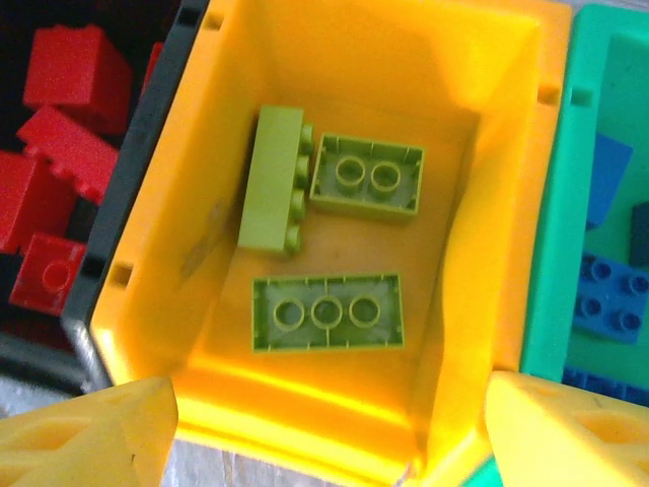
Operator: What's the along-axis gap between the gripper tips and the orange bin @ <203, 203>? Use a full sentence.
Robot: The axial distance from the jaws to the orange bin @ <203, 203> is 0.068 meters.
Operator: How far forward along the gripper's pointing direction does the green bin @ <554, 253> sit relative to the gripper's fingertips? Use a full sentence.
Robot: Looking down the gripper's axis, the fingertips are behind the green bin @ <554, 253> by 0.031 meters.
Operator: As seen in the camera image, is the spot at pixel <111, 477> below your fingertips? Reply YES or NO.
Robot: YES.
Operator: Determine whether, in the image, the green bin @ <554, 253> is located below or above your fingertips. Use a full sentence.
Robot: In the image, the green bin @ <554, 253> is above the fingertips.
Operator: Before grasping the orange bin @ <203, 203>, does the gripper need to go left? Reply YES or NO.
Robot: YES
